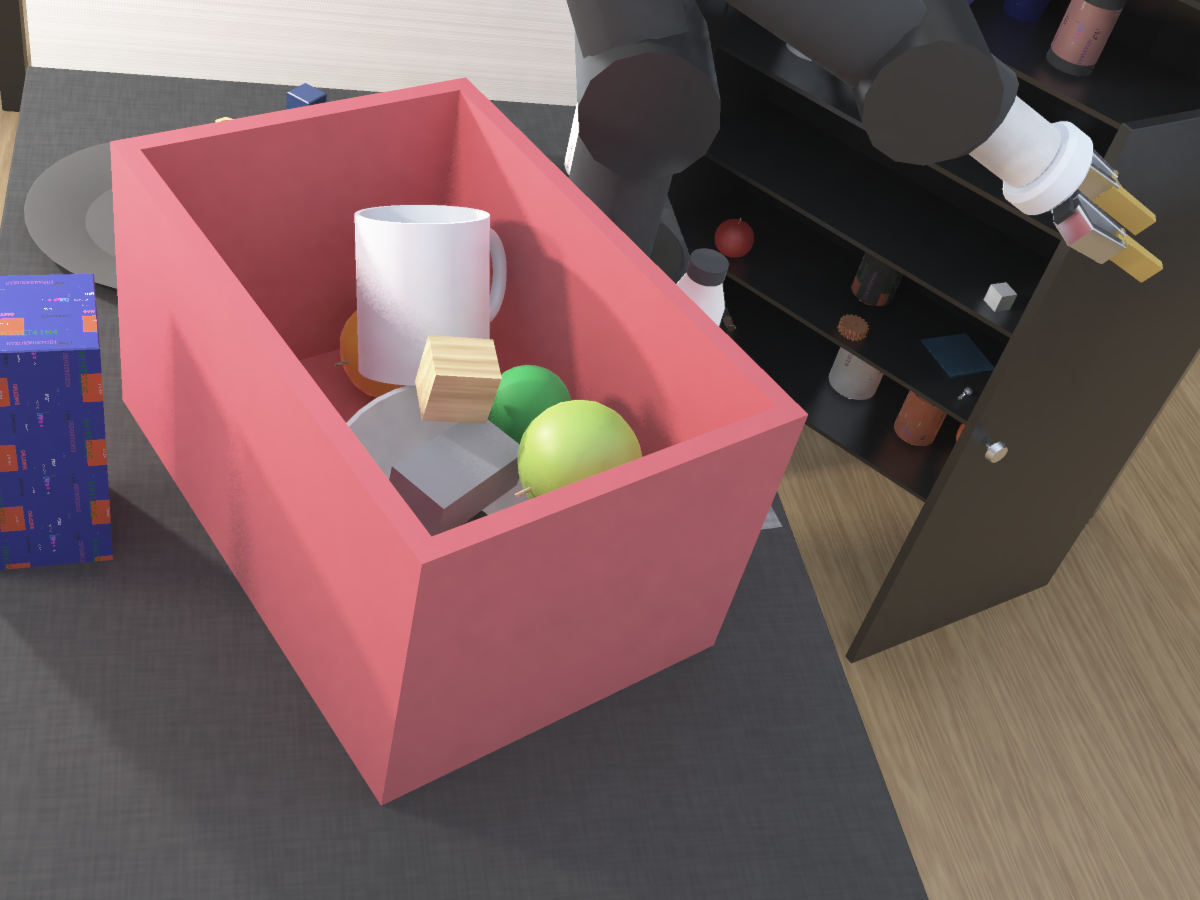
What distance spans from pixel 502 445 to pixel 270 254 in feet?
0.84

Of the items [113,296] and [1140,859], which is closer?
[113,296]

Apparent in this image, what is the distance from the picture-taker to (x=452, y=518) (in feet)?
2.76

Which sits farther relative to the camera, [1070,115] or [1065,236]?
[1070,115]

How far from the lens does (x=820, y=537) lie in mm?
2129

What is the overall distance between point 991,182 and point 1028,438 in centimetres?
40.0

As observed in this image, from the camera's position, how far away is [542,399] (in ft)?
2.94

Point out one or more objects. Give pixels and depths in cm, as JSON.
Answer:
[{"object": "block", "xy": [457, 474], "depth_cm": 84.2}]

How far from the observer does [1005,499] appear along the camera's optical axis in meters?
1.84

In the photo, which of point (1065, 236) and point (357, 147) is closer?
point (357, 147)

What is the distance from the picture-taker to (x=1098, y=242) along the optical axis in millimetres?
1183

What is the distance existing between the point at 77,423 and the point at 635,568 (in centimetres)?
33.9

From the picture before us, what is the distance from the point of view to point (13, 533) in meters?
0.88

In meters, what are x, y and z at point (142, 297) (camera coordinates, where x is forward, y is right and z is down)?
(0.919, -0.296, -0.099)

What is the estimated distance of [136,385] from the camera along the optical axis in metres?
0.99

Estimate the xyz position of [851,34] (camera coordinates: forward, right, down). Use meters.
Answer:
(1.071, 0.190, -0.314)

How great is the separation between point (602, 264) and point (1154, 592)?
5.129 ft

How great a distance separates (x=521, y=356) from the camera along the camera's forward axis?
1.04 metres
